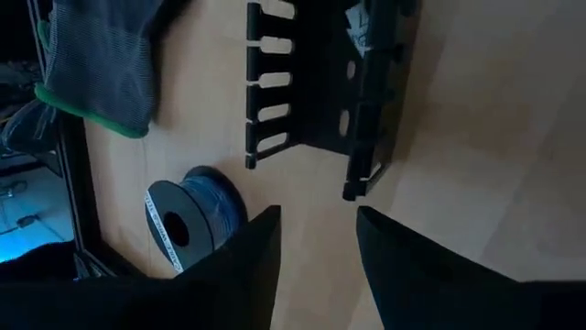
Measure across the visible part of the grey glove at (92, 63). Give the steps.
Real span ≈ 7.2 cm
Edge pixels: (47, 59), (152, 69)
Apparent span = sqrt((152 - 47)^2 + (69 - 59)^2) = 105 px
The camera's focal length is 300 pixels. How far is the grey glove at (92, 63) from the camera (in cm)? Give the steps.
Distance = focal length * real span / apparent span = 300 * 7.2 / 105 = 20.6 cm
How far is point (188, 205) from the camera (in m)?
0.181
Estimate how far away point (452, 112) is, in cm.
12.0
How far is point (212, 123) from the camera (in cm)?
19.7
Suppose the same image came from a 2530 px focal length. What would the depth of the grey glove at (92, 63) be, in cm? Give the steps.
Distance = focal length * real span / apparent span = 2530 * 7.2 / 105 = 173.5 cm
